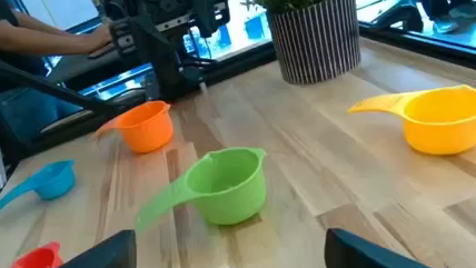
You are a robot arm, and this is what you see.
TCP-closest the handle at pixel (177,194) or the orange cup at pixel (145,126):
The handle
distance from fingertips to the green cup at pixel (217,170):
28.1cm
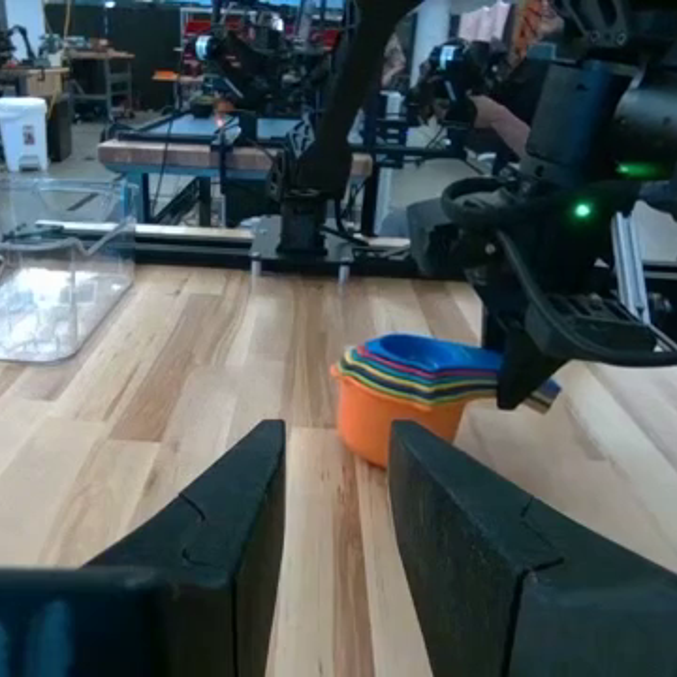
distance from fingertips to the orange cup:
28.0cm
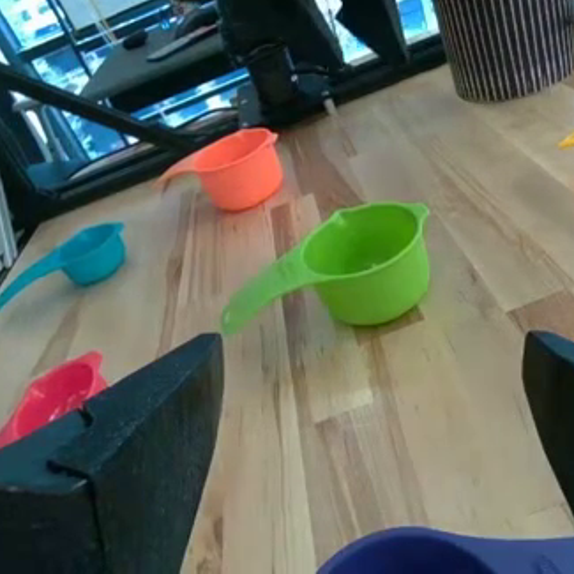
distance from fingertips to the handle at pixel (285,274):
25.1cm
